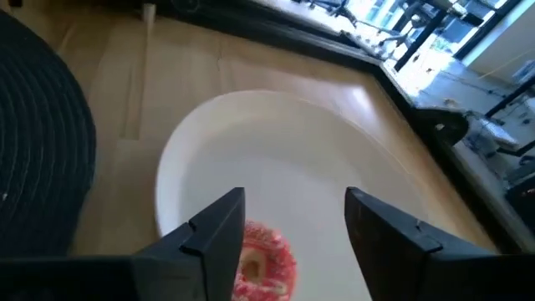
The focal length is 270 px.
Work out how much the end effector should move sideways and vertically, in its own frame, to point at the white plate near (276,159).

Left: 0.3 inches, then down: 0.9 inches

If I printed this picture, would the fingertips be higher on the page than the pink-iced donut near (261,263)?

Yes

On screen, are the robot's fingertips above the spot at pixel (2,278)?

Yes

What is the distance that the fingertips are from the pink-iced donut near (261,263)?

2.1 inches

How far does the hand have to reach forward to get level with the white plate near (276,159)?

3.9 inches

